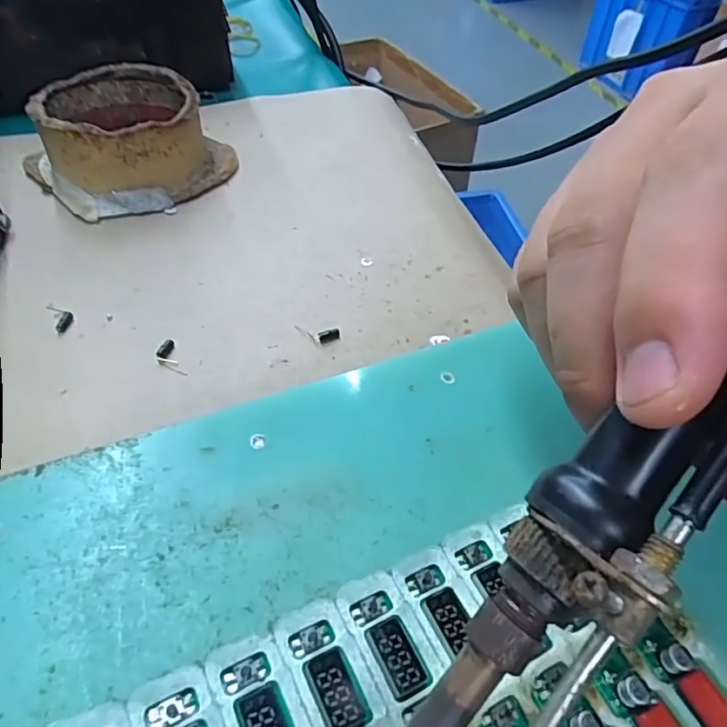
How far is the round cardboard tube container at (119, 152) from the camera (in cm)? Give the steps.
Edge pixels: (51, 190), (232, 148)
Real size ≈ 10.2 cm
Size in the image = sqrt((232 - 51)^2 + (190 - 148)^2) = 186 px
Focal length ≈ 560 px
Depth = focal length * real size / size in the image = 560 * 10.2 / 186 = 30.7 cm
